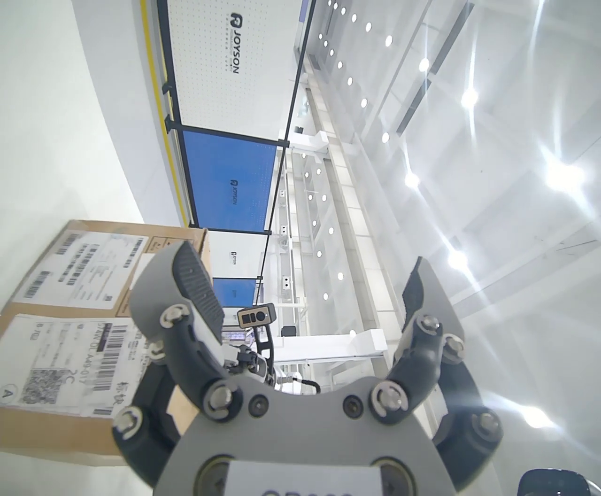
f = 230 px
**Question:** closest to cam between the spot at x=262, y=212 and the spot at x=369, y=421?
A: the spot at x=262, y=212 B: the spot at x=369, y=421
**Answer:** B

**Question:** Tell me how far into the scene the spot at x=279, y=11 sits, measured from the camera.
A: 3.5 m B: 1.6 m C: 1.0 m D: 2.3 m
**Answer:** B

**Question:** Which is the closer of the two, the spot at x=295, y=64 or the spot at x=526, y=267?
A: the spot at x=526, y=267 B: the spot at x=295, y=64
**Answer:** B

